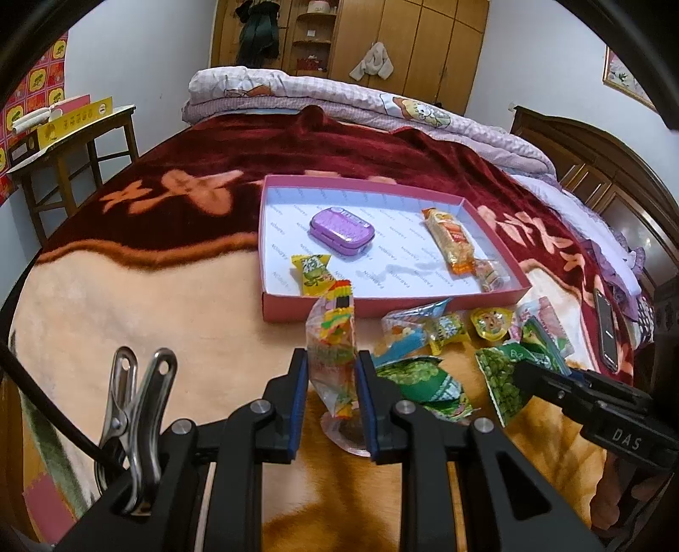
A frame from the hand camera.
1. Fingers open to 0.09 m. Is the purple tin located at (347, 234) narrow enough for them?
yep
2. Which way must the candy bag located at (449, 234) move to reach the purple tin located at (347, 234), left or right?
left
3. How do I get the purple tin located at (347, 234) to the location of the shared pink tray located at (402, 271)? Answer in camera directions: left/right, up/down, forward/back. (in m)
right: 0.053 / down: 0.033 / forward: 0.007
